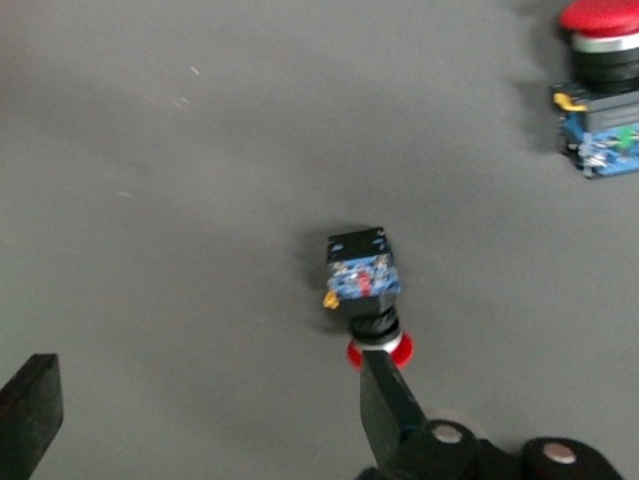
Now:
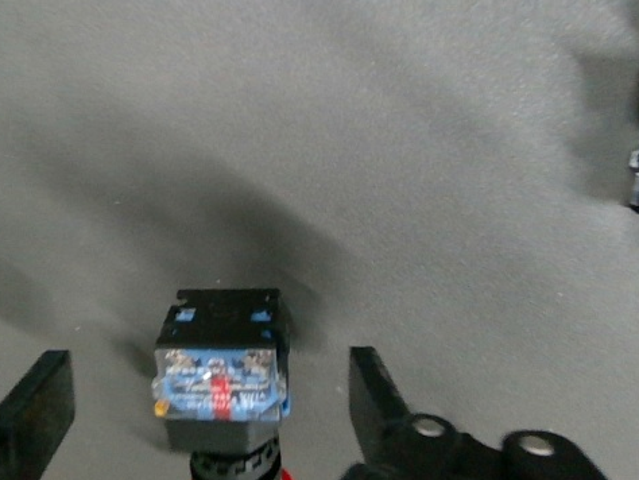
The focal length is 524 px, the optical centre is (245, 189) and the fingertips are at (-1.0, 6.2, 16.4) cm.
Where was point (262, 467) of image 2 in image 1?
[390, 319]
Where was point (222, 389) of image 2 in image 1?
[364, 279]
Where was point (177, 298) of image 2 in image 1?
[328, 241]
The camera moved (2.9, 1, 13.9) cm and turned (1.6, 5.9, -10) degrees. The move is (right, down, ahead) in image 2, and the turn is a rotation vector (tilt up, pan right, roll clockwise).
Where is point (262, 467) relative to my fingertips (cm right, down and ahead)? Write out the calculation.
Same point in image 1: (390, 319)
Lens distortion: small
Without the rotation = (390, 319) rotated by (-1.6, -5.9, 10) degrees = (309, 350)
Parallax in y = 350 - 467 = -117 px
Pixels from centre = 350 - 189 = 161 px
Depth = (focal length · move down - pixels from centre · move ahead) / parallax = (524 · 1 - 161 · 13.9) / (-117) = (524 - 2237.9) / (-117) = -1713.9 / (-117) = 14.6 cm
Right of the camera = (x - centre x) · depth / focal length = (262 - 245) · 14.6 / 524 = 0.5 cm
Down from the camera = (y - centre y) · depth / focal length = (467 - 189) · 14.6 / 524 = 7.7 cm
From the fingertips = (right, down, depth) - fingertips = (0.5, 7.7, 14.6) - (-1.0, 6.2, 16.4) = (1.5, 1.5, -1.8) cm
Between the fingers? maybe
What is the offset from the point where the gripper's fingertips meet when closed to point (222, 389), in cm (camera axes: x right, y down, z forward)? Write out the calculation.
Same point in image 1: (364, 279)
Lens distortion: small
Without the rotation = (364, 279) rotated by (-1.6, -5.9, 10) degrees = (291, 307)
Parallax in y = 307 - 389 = -82 px
Pixels from centre = 307 - 189 = 118 px
Depth = (focal length · move down - pixels from centre · move ahead) / parallax = (524 · 1 - 118 · 13.9) / (-82) = (524 - 1640.2) / (-82) = -1116.2 / (-82) = 13.6 cm
Right of the camera = (x - centre x) · depth / focal length = (222 - 245) · 13.6 / 524 = -0.6 cm
Down from the camera = (y - centre y) · depth / focal length = (389 - 189) · 13.6 / 524 = 5.2 cm
From the fingertips = (right, down, depth) - fingertips = (-0.6, 5.2, 13.6) - (-1.0, 6.2, 16.4) = (0.4, -1.0, -2.8) cm
Between the fingers? maybe
